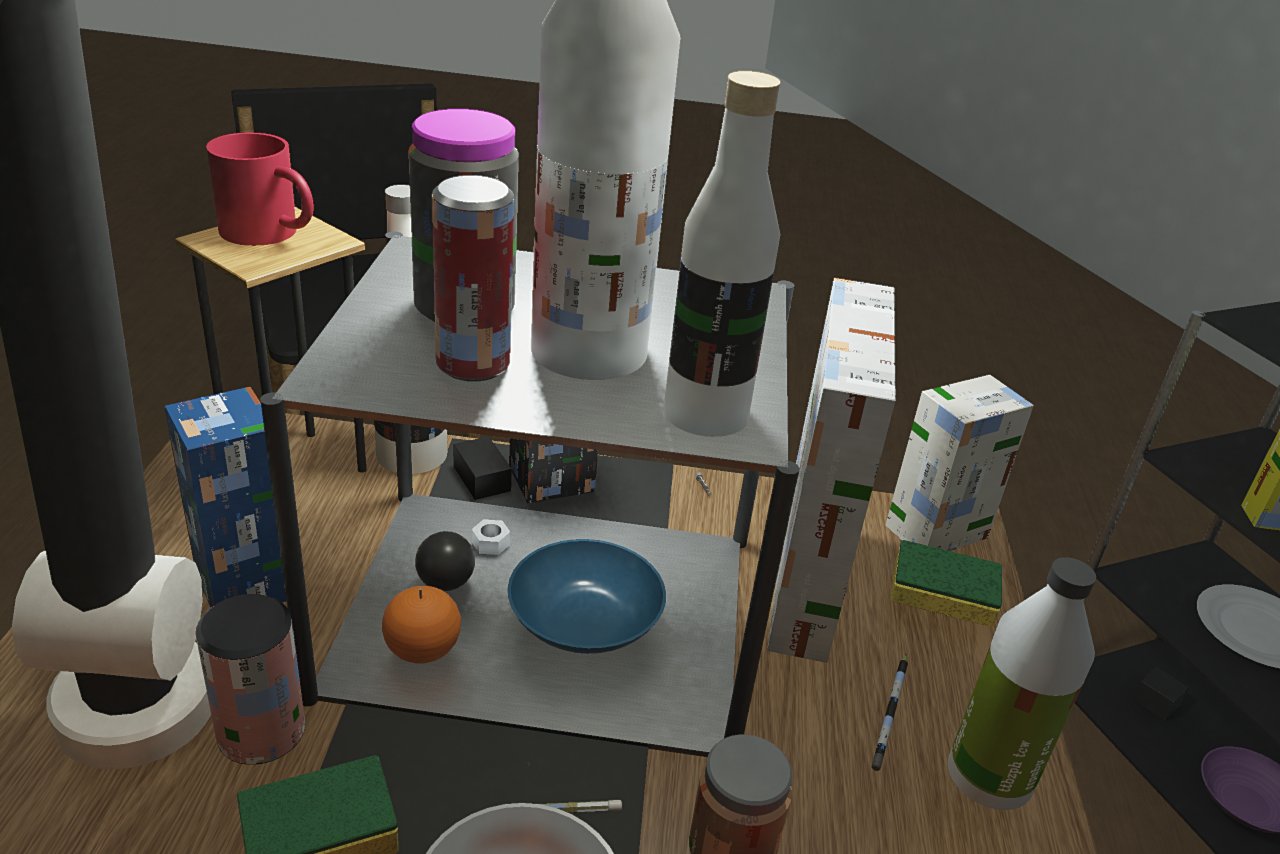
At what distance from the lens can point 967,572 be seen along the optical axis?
104.1 centimetres

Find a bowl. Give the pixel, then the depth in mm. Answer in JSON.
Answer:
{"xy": [586, 595], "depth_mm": 996}

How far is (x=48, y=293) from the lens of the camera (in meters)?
0.645

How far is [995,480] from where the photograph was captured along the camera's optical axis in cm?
108.2

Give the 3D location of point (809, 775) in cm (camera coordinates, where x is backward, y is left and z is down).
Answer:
(-86.0, -13.6, 27.9)

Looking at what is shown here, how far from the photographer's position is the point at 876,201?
14.222ft

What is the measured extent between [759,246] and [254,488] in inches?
19.09

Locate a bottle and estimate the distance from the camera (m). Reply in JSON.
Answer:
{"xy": [1025, 691], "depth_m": 0.780}

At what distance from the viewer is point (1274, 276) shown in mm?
3273

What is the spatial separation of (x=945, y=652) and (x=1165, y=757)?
1.336 meters

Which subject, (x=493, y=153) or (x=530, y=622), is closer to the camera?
(x=493, y=153)

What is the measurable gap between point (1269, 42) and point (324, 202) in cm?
275.8

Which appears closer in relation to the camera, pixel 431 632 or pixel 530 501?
pixel 431 632

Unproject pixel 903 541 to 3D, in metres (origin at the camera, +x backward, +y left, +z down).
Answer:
(-1.072, -0.263, 0.114)

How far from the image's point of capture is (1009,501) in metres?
2.695

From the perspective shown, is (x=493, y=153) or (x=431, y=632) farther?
(x=431, y=632)

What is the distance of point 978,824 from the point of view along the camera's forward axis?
0.835m

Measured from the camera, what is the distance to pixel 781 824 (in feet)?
2.449

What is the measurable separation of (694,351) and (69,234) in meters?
0.383
